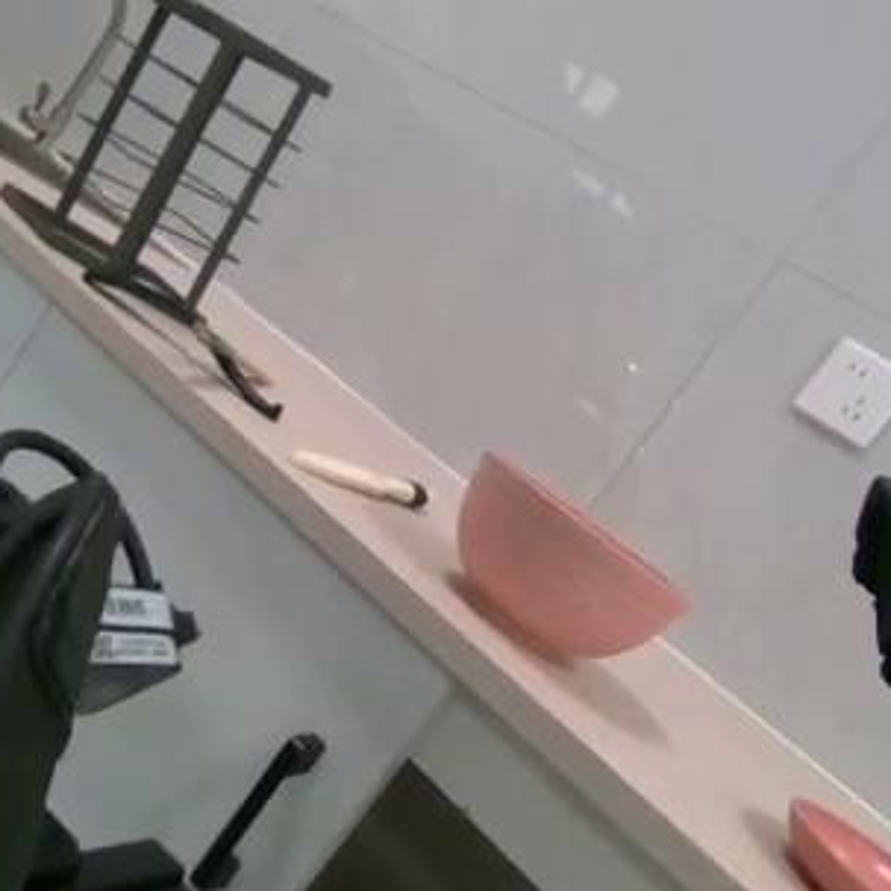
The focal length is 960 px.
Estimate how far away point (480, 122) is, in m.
1.181
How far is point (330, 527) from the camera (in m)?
0.484
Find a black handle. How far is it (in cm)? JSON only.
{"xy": [304, 748], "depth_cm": 47.7}
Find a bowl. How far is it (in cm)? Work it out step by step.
Position in the image: (580, 598)
Edge pixels: (462, 509), (640, 643)
Size in the image = √((640 - 462)² + (643 - 509)²) = 223 px
Actual size ≈ 11.9 cm
Depth = focal length · actual size / size in the image = 960 · 11.9 / 223 = 51.2 cm
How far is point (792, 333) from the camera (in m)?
0.974
